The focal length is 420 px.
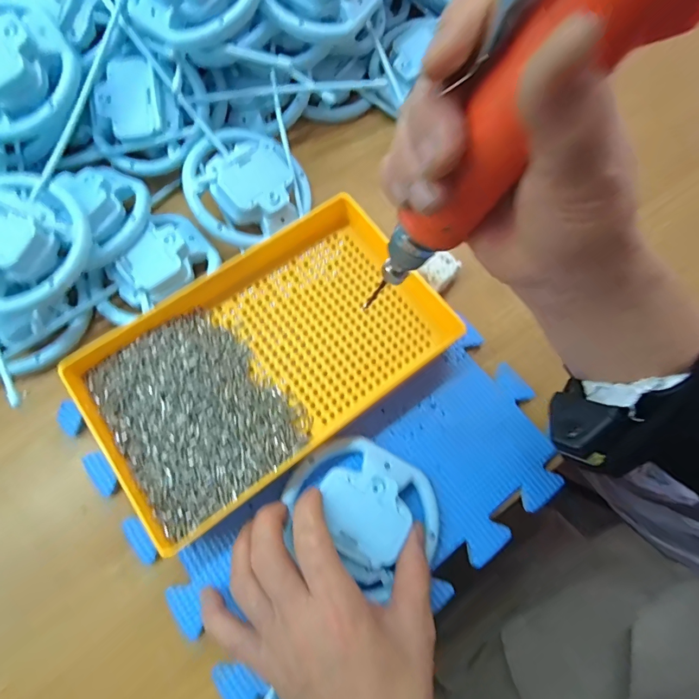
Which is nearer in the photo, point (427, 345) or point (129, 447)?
point (129, 447)

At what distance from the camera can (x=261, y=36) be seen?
0.338 metres

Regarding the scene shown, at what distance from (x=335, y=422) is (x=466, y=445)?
99 millimetres

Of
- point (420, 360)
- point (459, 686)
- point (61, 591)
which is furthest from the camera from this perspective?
point (61, 591)

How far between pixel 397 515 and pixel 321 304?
164mm

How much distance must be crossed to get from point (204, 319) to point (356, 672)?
243mm

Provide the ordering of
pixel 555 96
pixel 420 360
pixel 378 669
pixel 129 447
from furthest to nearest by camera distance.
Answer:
pixel 420 360
pixel 129 447
pixel 378 669
pixel 555 96

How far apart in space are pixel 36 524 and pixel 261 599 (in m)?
0.478

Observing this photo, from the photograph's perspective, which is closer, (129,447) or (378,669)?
(378,669)

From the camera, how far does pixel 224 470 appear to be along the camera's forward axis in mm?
270

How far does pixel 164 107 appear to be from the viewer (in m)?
0.345

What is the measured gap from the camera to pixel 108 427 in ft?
0.935

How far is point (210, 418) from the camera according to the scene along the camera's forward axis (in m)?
0.281

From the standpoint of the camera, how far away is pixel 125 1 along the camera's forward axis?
0.319m

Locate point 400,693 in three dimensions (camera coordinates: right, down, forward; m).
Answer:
(0.025, 0.167, 0.204)

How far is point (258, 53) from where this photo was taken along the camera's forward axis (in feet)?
1.018

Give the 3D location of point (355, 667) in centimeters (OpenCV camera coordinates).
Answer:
(0.3, 15.2, 20.2)

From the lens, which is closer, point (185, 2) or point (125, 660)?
point (185, 2)

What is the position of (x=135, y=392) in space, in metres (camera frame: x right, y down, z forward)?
(-0.148, 0.030, 0.292)

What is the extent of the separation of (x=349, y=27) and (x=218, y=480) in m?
0.352

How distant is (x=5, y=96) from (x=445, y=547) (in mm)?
449

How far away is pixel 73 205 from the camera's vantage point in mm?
308

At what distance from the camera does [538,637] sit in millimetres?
323
